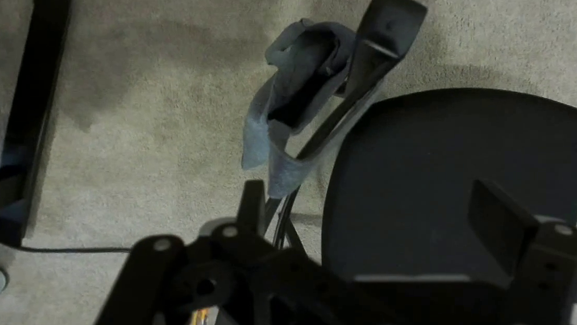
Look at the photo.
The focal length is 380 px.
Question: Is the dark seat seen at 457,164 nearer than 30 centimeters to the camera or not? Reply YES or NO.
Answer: NO

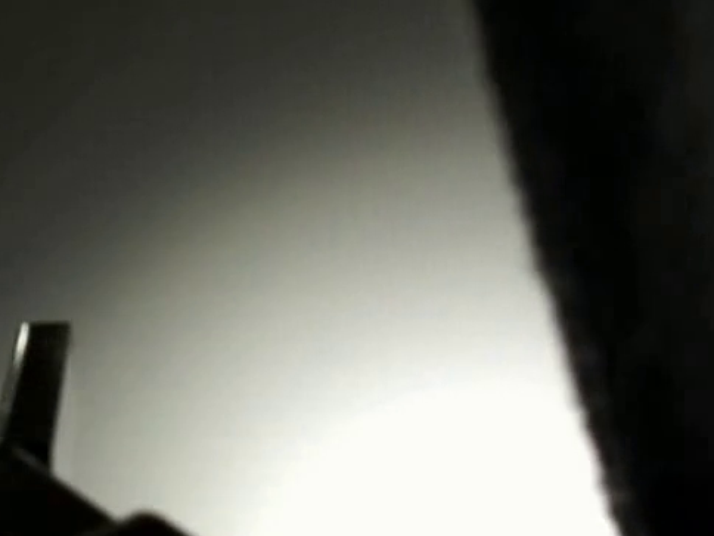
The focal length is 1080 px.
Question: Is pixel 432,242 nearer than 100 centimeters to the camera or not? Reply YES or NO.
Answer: NO

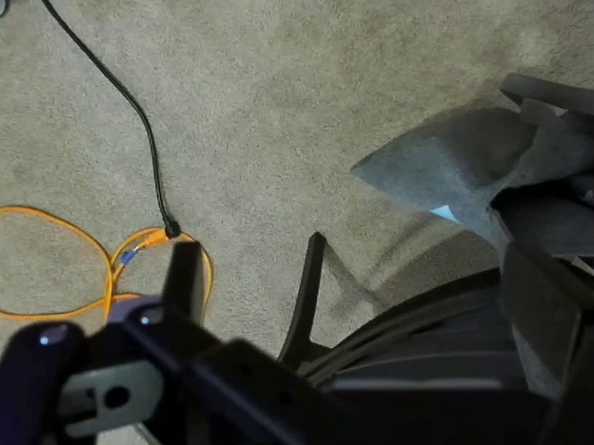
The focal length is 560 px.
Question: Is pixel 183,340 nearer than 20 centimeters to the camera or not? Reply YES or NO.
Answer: YES

